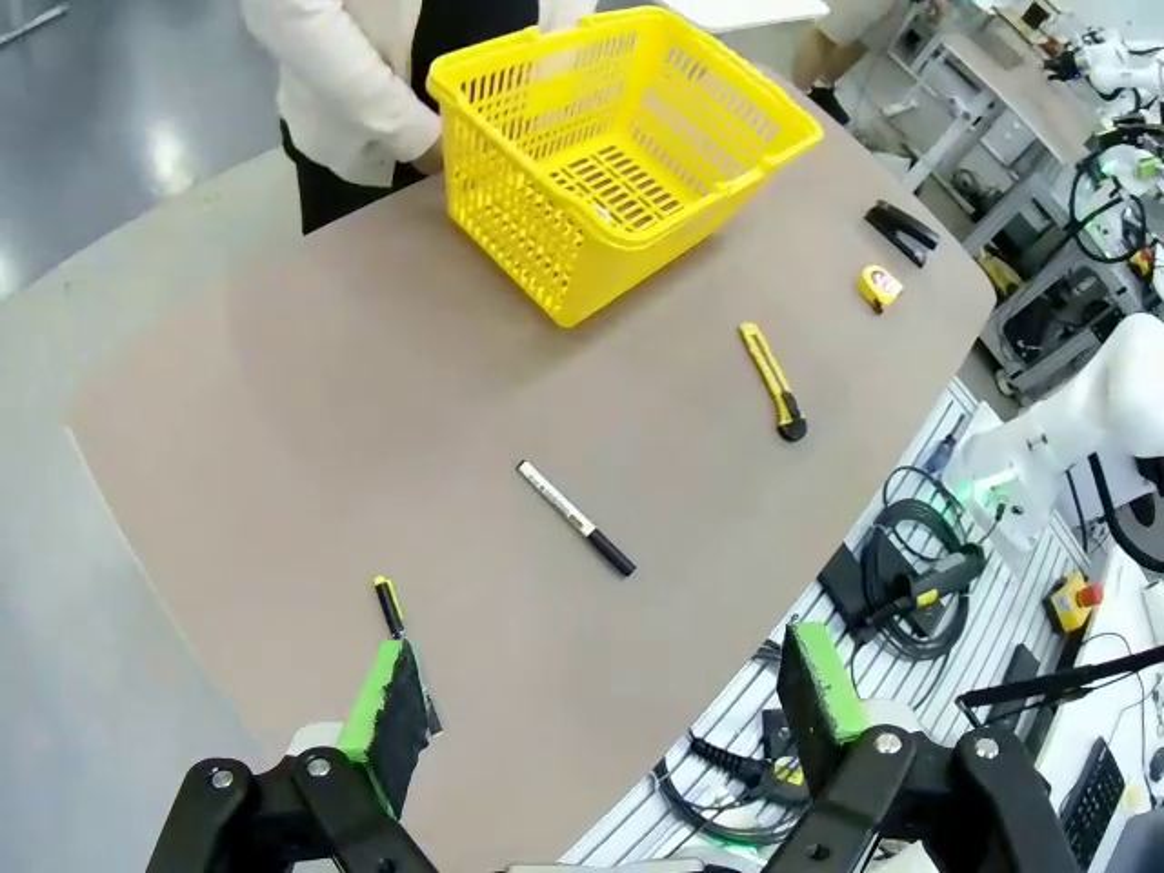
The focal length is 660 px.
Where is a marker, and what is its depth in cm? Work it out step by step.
Location: (542, 486)
Endpoints: (520, 463), (630, 571)
Size in the image = √((630 − 520)² + (571 − 463)²) = 154 px
Physical size ≈ 13.5 cm
Distance = focal length × physical size ÷ size in the image = 660 × 13.5 ÷ 154 = 57.9 cm
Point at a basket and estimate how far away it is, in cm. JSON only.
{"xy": [612, 137], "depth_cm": 77.9}
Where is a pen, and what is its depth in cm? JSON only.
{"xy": [386, 592], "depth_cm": 49.7}
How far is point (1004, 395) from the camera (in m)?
2.242
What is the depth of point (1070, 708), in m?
0.759
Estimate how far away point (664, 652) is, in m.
0.551
